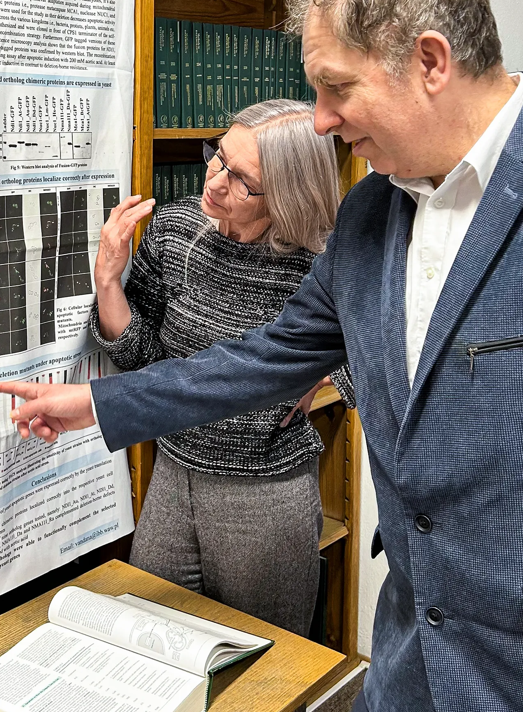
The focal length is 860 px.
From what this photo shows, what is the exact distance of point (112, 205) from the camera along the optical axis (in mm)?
1740

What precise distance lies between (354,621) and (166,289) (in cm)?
152

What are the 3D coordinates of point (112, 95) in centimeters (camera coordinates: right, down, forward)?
(-30, -52, 171)

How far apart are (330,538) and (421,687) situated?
1.43 m

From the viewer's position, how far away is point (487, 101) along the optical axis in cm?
107

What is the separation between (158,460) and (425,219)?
0.92 metres

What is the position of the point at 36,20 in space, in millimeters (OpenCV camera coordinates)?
(-397, -593, 1516)

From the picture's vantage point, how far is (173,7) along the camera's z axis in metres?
2.18

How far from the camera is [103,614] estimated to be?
57.2 inches

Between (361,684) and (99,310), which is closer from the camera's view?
(99,310)

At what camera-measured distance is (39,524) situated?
66.8 inches

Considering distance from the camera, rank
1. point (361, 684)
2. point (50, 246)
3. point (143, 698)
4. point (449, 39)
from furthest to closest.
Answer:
point (361, 684) → point (50, 246) → point (143, 698) → point (449, 39)

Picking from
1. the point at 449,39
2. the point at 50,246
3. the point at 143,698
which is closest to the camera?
the point at 449,39

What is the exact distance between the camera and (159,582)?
65.8 inches

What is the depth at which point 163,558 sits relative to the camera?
5.94 feet

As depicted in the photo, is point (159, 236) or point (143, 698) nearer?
point (143, 698)

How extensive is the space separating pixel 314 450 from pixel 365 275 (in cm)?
69

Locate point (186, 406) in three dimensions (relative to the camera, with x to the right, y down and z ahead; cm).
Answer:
(-12, 8, 137)

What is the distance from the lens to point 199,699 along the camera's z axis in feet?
4.28

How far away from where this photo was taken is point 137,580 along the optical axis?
5.49 ft

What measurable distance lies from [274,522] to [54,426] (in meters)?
0.55

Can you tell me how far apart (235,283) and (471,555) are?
82cm
